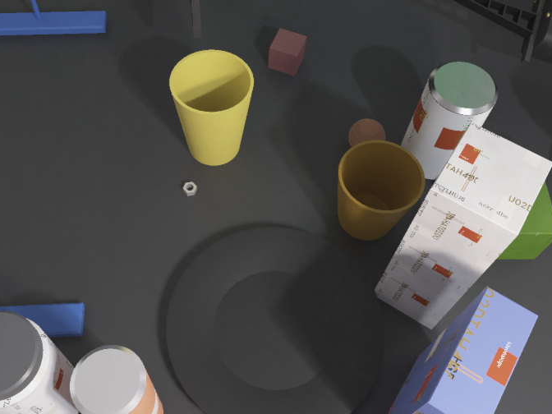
The real-world distance between the jar at 10,366 and the block at 287,52 is approximately 464mm.
The real-world distance between the spot at 149,324 and the spot at 334,252 is approximately 195mm.
The real-world distance between the ball at 365,131 and the cup at 377,187 is approximately 62mm.
The real-world distance between the spot at 259,346 and the spot at 407,200 is approximately 203mm.
